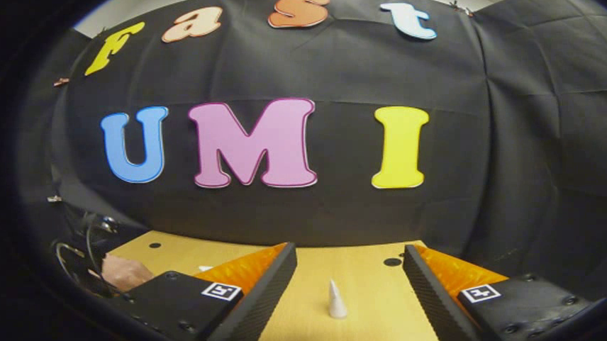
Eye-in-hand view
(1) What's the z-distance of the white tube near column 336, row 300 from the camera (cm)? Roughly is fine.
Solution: 36 cm.
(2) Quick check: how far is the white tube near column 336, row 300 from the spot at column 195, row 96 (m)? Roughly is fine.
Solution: 0.72 m.
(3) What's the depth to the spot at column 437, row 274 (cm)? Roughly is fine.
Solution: 8 cm.
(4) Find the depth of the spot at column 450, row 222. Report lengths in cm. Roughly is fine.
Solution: 64 cm.
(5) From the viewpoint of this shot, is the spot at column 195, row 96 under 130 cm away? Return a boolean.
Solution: True
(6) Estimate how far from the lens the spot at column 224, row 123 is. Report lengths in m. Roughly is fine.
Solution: 0.58 m.
